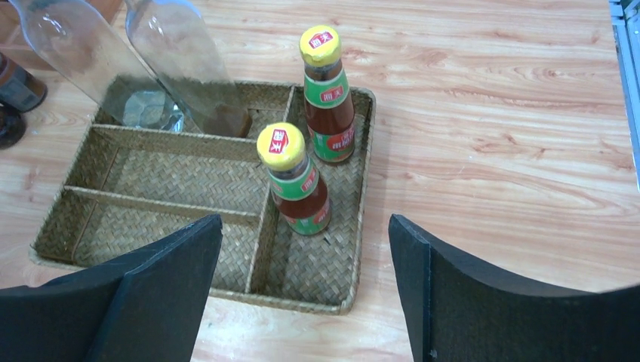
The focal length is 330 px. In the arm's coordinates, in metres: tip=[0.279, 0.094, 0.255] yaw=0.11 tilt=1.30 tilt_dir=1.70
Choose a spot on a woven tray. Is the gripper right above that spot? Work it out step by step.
Woven tray: pixel (152, 179)
Going straight down, the gripper lands at: (330, 284)
Offset right in the picture ≈ -0.238 m
Offset up in the picture ≈ 0.138 m
Picture right, in the arm's axes = (cos(yaw), sin(yaw)) = (cos(0.11), sin(0.11)) = (0.994, 0.110)
Picture up, in the arm's axes = (-sin(yaw), cos(yaw)) = (-0.110, 0.994)
Move = offset right × picture right + offset up × picture up = -0.238 × (0.994, 0.110) + 0.138 × (-0.110, 0.994) = (-0.252, 0.111) m
New position = tip + move = (0.279, 0.094) + (-0.252, 0.111) = (0.027, 0.205) m
Length of the move = √((-0.252)² + 0.111²) = 0.275 m
Lined up (within 0.02 m)? 0.275 ≥ 0.02, so no
